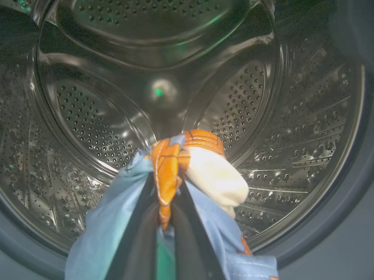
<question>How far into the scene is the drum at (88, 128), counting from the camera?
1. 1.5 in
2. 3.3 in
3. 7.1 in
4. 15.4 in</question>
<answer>4</answer>
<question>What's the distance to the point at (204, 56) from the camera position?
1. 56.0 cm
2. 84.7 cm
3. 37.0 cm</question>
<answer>3</answer>
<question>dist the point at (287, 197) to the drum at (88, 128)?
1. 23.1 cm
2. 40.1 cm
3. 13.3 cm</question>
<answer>2</answer>
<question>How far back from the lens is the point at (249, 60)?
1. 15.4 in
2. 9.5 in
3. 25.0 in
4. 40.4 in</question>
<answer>1</answer>
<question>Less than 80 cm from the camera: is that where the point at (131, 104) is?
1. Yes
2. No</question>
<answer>1</answer>
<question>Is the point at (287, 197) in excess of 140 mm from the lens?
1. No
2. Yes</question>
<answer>2</answer>
